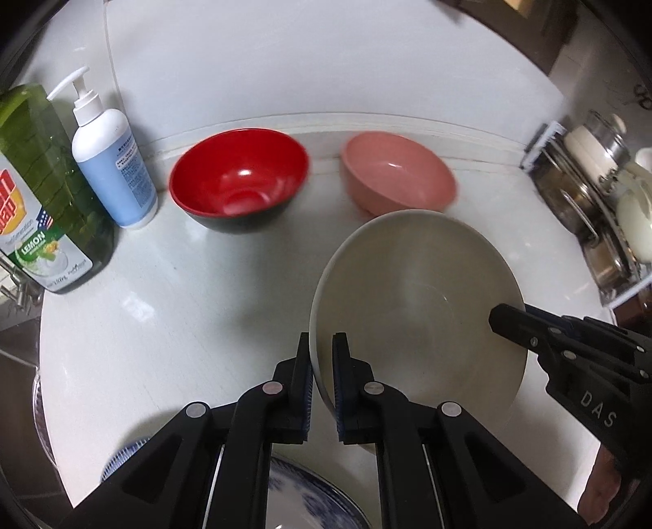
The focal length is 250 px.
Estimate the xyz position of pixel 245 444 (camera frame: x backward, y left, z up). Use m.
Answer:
(-0.051, 0.020, -0.043)

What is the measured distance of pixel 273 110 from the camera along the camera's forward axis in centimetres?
22.7

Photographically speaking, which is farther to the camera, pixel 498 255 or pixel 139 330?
pixel 139 330

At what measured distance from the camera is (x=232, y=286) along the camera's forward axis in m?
0.204

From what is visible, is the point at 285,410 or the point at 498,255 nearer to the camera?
the point at 285,410

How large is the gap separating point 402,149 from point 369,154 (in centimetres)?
4.4

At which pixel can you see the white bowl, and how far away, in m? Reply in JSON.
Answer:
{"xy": [415, 293], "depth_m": 0.154}

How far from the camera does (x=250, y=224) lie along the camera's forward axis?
182mm

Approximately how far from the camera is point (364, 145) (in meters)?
0.254

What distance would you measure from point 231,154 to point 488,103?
0.397m

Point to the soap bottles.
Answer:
(111, 162)

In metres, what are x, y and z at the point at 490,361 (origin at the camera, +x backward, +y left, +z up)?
(-0.122, -0.102, -0.052)

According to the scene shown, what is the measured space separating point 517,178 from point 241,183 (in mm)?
535

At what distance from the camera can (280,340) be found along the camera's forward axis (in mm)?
189

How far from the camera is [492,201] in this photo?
318mm

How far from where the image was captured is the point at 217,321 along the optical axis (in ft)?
0.618

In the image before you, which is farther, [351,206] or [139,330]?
[351,206]

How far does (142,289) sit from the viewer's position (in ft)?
0.621

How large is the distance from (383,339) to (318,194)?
178 millimetres

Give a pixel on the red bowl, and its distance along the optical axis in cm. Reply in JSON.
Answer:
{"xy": [238, 183], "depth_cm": 23.1}
